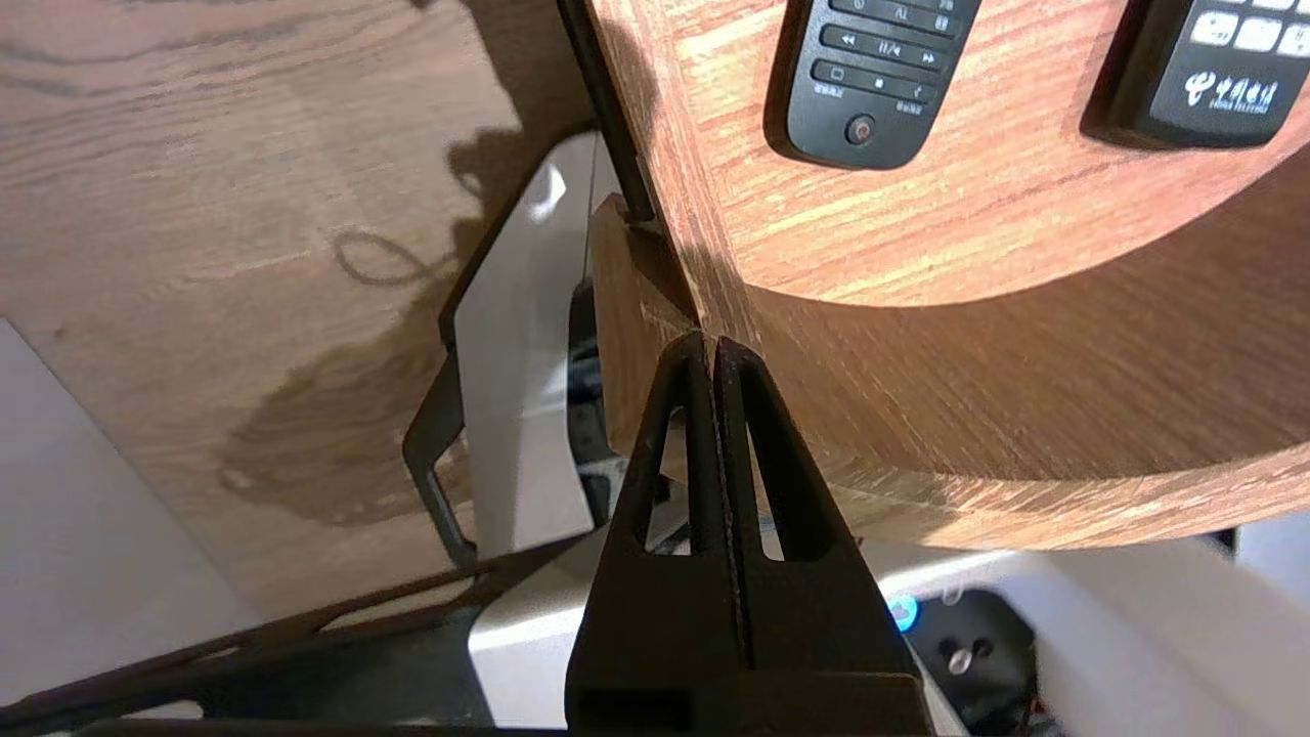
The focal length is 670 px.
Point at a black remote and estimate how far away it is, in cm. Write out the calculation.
Location: (880, 47)
Endpoints: (793, 65), (945, 88)
Span in pixels = √((945 − 793)² + (88 − 65)²) = 154 px
Physical span ≈ 4.3 cm
Distance = focal length × physical span / span in pixels = 670 × 4.3 / 154 = 18.7 cm
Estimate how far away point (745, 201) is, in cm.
19.5
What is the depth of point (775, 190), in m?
0.194
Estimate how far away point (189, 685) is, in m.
0.265
